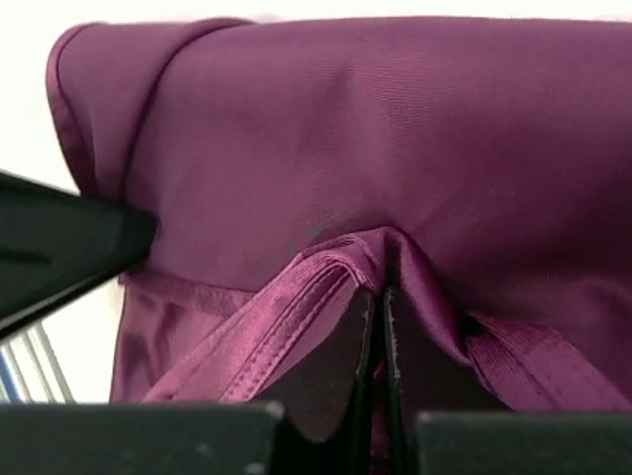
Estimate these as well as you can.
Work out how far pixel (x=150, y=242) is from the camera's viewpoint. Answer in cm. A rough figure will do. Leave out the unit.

22

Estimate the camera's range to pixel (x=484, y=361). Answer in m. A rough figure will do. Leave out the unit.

0.13

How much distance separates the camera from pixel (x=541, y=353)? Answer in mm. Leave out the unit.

123

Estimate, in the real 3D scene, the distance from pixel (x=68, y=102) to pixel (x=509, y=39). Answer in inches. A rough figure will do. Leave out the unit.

7

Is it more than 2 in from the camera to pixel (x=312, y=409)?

Yes

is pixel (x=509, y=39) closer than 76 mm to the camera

No

